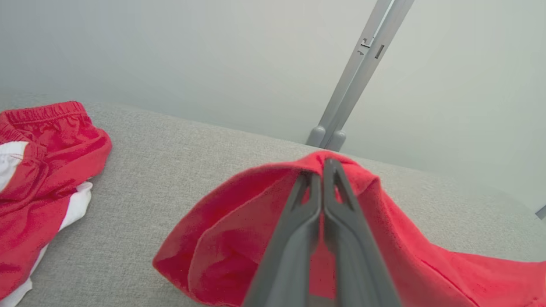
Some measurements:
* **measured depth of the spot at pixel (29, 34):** 24.4 inches
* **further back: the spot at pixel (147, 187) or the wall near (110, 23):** the wall near (110, 23)
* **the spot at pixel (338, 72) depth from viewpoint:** 27.0 inches
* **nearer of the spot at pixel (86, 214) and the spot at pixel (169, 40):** the spot at pixel (86, 214)
